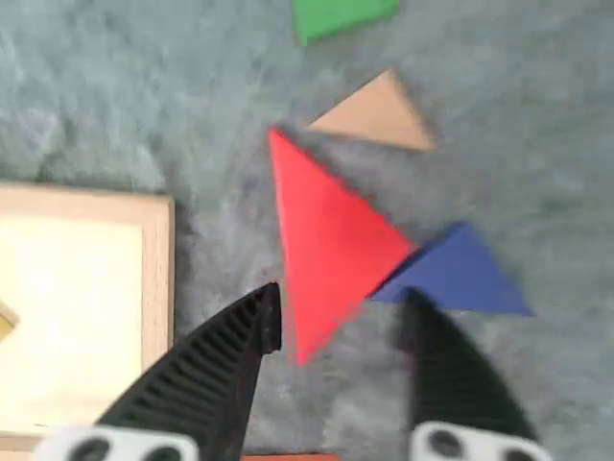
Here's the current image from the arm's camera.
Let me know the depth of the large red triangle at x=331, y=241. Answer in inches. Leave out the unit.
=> 6.6
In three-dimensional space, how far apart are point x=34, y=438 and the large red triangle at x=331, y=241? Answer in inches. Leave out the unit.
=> 6.1
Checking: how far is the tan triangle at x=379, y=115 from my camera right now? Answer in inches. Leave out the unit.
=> 6.2
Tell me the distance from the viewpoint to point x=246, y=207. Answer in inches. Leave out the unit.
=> 6.7
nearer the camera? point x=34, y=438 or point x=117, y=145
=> point x=117, y=145
